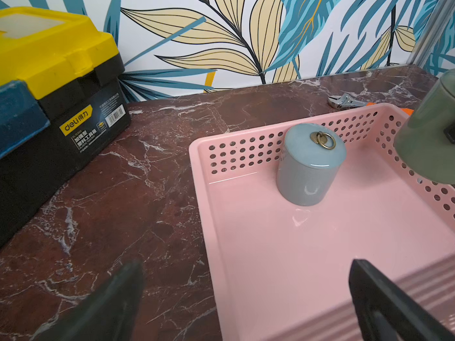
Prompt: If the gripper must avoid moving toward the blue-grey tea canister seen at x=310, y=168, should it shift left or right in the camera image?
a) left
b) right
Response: a) left

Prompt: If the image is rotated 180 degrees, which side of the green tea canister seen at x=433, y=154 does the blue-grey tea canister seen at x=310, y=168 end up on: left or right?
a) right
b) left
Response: a) right

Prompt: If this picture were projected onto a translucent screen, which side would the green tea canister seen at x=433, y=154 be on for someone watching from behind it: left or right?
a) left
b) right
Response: a) left

